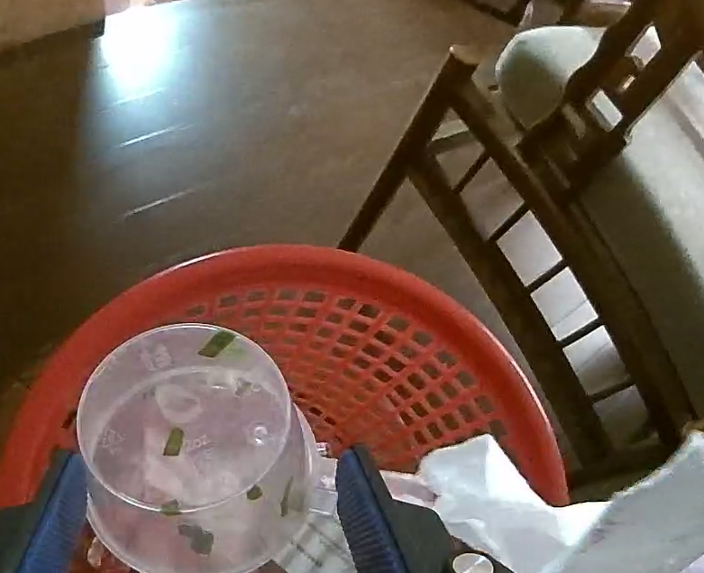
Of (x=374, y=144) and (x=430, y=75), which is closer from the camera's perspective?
(x=374, y=144)

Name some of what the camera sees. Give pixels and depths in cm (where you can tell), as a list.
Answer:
- wooden chair [653,164]: 45.6 cm
- red basket [428,363]: 23.0 cm
- clear plastic cup [189,453]

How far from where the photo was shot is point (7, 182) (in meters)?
0.78

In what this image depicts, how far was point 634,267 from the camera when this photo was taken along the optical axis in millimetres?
471

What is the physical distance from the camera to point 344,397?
0.23 meters

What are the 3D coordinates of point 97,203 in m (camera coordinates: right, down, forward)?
(-0.404, -0.139, 0.821)

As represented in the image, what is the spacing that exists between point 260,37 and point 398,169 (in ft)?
2.40

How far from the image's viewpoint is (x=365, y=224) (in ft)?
2.56

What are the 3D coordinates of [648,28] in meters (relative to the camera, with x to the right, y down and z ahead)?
(0.256, -0.207, 0.374)

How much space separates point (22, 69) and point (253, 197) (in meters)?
0.58

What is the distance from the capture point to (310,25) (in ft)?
4.19

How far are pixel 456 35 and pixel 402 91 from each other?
384 millimetres

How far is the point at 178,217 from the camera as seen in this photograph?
85.9cm

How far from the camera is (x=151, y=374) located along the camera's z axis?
3.94 inches

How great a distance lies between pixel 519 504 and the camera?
12.5 centimetres

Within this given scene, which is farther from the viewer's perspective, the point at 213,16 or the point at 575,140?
the point at 213,16

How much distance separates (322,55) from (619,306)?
0.96 metres
